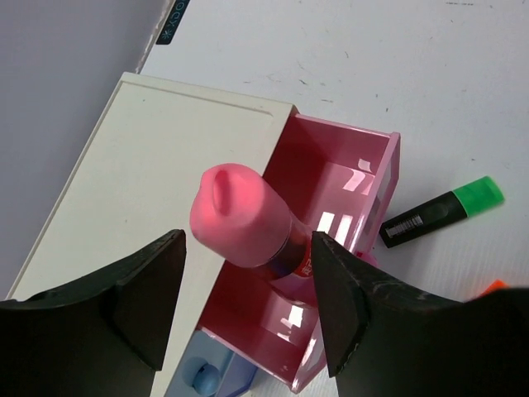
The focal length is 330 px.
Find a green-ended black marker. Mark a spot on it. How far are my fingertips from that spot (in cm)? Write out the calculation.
Where the fingertips would meet: pixel (246, 238), depth ~ 14.9 cm
Green-ended black marker: pixel (482, 194), depth ~ 27.8 cm
Ahead = object depth - fingertip depth = 27.8 - 14.9 = 12.9 cm
Right of the fingertips ~ 19.9 cm
Down from the fingertips ~ -2.3 cm
Total distance = sqrt(ahead**2 + right**2 + down**2) = sqrt(12.9**2 + 19.9**2 + (-2.3)**2) = 23.8 cm
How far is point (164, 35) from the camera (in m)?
0.538
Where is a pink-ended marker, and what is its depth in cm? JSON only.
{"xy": [241, 219], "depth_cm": 13.6}
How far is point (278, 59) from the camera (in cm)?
42.7
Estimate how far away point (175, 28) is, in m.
0.531
